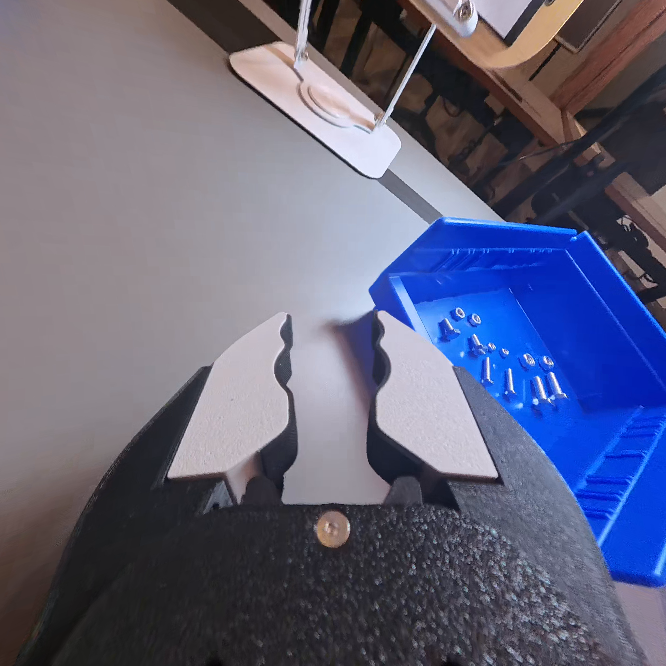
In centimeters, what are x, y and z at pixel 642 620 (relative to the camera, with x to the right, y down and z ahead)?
(27.8, 25.8, 25.1)

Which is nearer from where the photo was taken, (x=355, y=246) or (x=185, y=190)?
(x=185, y=190)

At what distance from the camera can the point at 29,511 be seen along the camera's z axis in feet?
0.402

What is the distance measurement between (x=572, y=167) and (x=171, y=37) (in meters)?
2.000

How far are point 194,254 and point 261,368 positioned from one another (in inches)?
6.29

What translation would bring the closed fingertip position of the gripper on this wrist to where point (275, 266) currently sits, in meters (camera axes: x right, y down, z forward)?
(-0.049, -0.048, 0.094)

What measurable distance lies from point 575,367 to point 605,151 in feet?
7.046

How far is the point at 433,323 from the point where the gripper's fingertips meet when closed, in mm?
184

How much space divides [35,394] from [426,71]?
6.364ft

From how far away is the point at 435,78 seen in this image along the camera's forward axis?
1398 mm

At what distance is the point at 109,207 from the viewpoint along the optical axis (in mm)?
196

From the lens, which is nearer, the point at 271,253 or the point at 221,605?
the point at 221,605

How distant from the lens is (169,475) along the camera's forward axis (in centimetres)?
6.2

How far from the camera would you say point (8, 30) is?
0.219 m

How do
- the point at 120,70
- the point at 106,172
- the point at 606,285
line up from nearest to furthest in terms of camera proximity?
1. the point at 106,172
2. the point at 120,70
3. the point at 606,285

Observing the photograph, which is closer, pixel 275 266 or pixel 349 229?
pixel 275 266

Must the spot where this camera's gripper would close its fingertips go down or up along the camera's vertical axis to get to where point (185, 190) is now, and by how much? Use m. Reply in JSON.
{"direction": "up", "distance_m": 0.109}

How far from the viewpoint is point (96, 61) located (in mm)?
246

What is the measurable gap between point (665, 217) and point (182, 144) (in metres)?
2.456

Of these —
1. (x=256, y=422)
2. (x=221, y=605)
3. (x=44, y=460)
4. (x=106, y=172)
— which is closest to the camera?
(x=221, y=605)

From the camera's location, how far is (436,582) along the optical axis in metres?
0.043

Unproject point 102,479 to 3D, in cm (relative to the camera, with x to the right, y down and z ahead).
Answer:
(-10.8, 6.8, 13.1)

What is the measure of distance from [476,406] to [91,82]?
36.9 centimetres

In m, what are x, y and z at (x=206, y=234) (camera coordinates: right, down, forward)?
(-0.100, -0.078, 0.222)

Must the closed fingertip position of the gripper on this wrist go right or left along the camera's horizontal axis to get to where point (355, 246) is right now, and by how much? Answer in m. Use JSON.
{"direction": "right", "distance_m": 0.024}

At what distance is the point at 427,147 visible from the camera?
2.218 meters

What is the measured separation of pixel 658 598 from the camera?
0.891 feet
